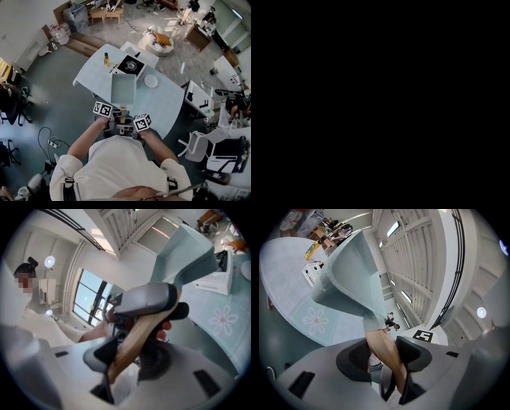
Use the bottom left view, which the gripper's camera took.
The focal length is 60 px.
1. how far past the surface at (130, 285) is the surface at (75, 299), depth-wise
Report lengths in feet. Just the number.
3.3
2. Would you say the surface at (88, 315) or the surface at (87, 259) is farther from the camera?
surface at (88, 315)
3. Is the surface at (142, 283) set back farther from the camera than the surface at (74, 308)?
no
